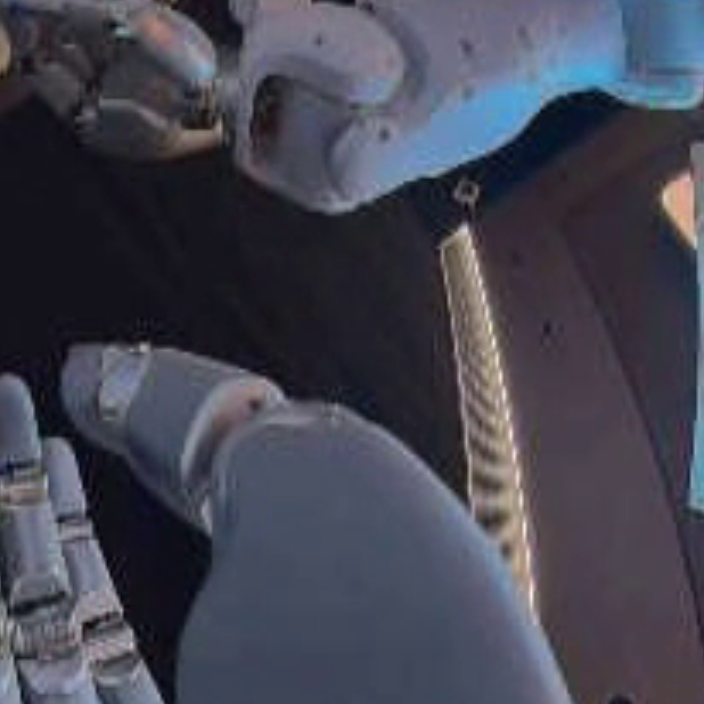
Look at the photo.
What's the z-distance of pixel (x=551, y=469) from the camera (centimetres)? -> Approx. 183.7 centimetres.
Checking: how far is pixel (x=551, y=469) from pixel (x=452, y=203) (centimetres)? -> Approx. 163.1 centimetres.
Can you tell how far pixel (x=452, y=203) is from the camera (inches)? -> Approx. 119.2 inches.
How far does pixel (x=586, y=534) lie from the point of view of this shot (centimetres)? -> Approx. 159.0 centimetres.
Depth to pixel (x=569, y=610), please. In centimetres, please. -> Approx. 148.7 centimetres.
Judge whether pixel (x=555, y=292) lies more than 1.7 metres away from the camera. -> Yes.
